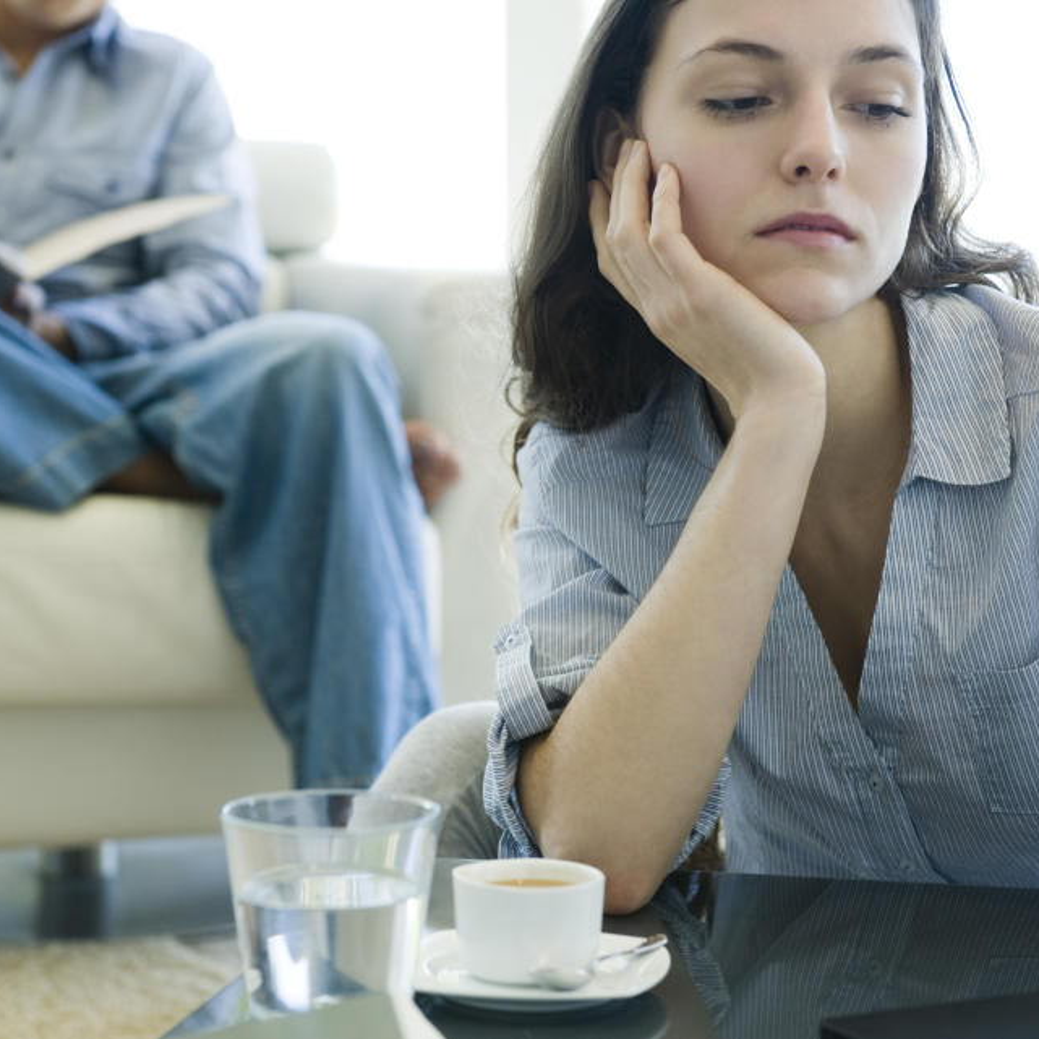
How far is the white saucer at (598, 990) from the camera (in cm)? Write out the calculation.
Edges: (417, 968), (669, 973)
Physical size parallel to the image plane ≈ 14.6 cm
Size in pixels = √((669 − 417)² + (973 − 968)²) = 252 px
Focal length ≈ 3610 px
Distance from the camera = focal length × physical size ÷ size in pixels = 3610 × 14.6 ÷ 252 = 209.2 cm
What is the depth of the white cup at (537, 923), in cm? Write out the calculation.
Edges: (454, 923), (603, 923)
Physical size parallel to the image plane ≈ 8.6 cm
Size in pixels = 603 − 454 = 149 px
Distance from the camera = focal length × physical size ÷ size in pixels = 3610 × 8.6 ÷ 149 = 208.4 cm
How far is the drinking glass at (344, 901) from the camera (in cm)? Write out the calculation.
Edges: (318, 789), (318, 1008)
Physical size parallel to the image plane ≈ 12.2 cm
Size in pixels = 1008 − 789 = 219 px
Distance from the camera = focal length × physical size ÷ size in pixels = 3610 × 12.2 ÷ 219 = 201.1 cm
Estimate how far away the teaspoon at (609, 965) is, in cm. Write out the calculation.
Edges: (534, 984), (668, 943)
Physical size parallel to the image plane ≈ 8.1 cm
Size in pixels = √((668 − 534)² + (984 − 943)²) = 140 px
Distance from the camera = focal length × physical size ÷ size in pixels = 3610 × 8.1 ÷ 140 = 208.9 cm
